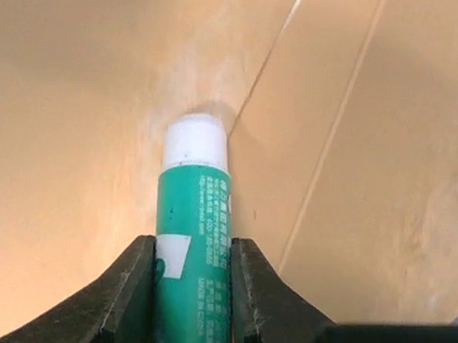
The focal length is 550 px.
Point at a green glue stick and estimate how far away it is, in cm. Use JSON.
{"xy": [191, 310], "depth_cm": 12.6}
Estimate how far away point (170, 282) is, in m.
0.129
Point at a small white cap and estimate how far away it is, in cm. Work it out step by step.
Pixel: (195, 138)
Endpoints: (165, 143), (227, 143)
Apparent span = 227 − 165 = 62 px
True span ≈ 1.7 cm
Distance = focal length × true span / apparent span = 550 × 1.7 / 62 = 15.1 cm
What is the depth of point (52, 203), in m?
0.165
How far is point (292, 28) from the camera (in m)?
0.154
